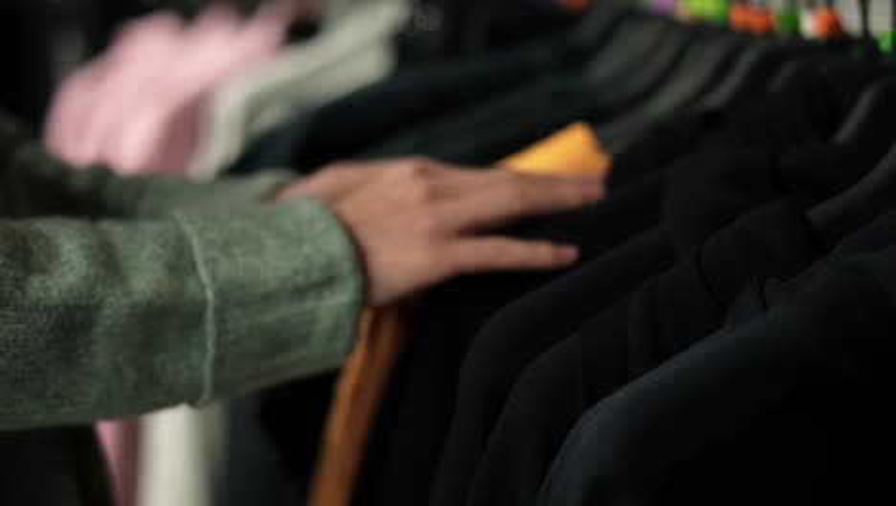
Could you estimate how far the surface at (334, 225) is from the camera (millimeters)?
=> 864 millimeters
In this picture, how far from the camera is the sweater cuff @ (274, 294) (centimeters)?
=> 83.9 centimeters
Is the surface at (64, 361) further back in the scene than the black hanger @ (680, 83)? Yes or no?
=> No
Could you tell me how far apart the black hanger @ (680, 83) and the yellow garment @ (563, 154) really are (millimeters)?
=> 159 millimeters
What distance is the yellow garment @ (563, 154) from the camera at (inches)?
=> 39.1 inches
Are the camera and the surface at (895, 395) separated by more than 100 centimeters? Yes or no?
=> No
